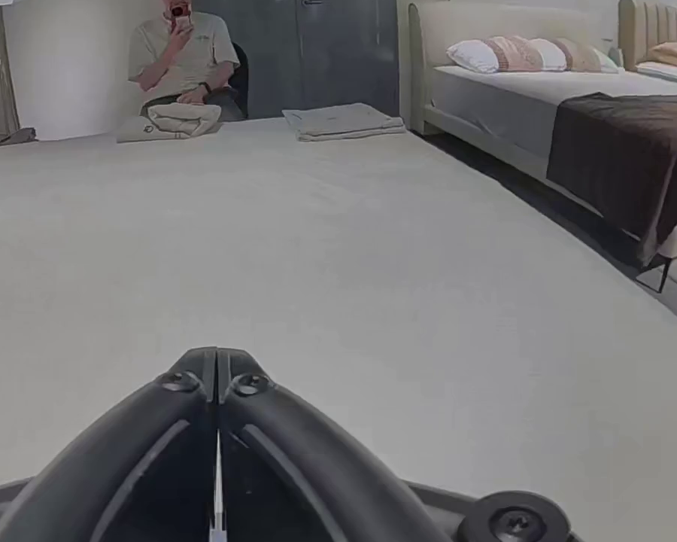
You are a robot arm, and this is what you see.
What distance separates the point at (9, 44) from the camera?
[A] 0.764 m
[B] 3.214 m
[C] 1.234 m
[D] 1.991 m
D
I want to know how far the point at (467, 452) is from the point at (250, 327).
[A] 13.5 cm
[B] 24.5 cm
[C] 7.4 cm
B
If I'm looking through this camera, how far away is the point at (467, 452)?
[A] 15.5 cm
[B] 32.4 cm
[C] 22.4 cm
B
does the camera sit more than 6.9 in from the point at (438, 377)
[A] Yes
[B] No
A
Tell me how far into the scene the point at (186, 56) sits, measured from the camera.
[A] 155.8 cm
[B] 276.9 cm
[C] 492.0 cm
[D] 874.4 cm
A
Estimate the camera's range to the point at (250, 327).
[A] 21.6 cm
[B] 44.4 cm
B
